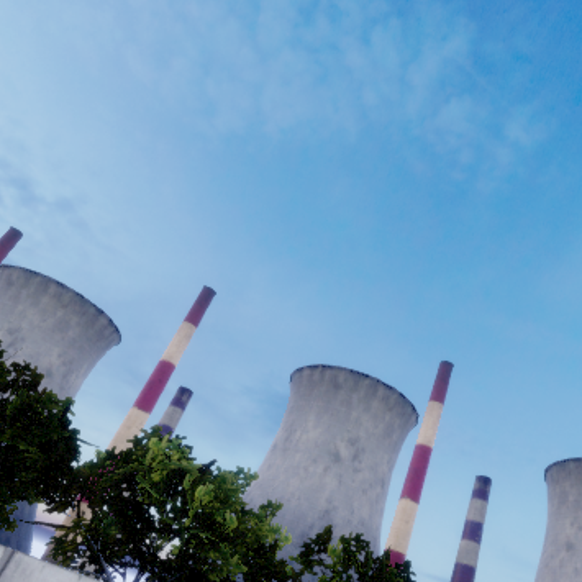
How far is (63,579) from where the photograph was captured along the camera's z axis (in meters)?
10.7

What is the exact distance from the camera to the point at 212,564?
15.2 m

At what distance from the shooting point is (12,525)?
696 inches

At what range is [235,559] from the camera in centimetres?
1523

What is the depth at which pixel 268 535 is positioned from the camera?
17.6 metres

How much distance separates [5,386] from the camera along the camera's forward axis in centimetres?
1992

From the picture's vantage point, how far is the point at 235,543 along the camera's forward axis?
672 inches

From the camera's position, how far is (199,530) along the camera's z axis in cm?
1596

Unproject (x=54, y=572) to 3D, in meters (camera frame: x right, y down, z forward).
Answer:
(-4.84, 5.99, 10.83)

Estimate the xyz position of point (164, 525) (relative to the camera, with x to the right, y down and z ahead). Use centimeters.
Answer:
(-385, 749, 1602)

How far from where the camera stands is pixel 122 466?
16.6 meters
